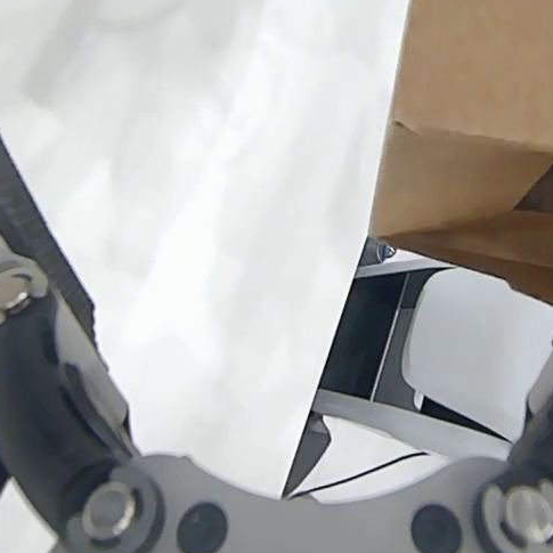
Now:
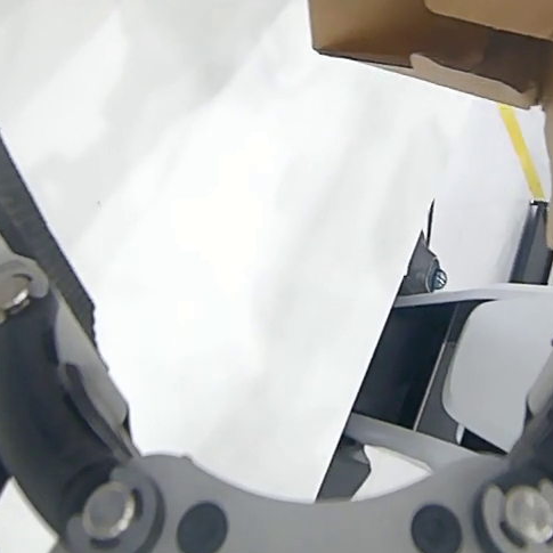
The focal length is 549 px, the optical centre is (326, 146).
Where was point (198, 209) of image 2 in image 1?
[149, 206]
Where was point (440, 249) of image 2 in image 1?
hidden
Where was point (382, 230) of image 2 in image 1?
[336, 209]
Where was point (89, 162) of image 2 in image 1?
hidden
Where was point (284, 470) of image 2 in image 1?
[253, 453]
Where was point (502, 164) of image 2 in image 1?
hidden
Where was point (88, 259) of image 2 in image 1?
hidden
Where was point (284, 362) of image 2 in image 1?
[247, 353]
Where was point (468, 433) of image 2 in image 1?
[427, 401]
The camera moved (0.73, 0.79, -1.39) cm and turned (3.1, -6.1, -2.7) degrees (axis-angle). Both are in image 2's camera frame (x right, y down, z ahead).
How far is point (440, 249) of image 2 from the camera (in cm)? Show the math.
In image 1: hidden, so can't triangulate
Depth by eye ≈ 188.4 cm
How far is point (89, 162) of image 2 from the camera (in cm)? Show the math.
In image 1: hidden, so can't triangulate
Depth by eye ≈ 23.1 cm
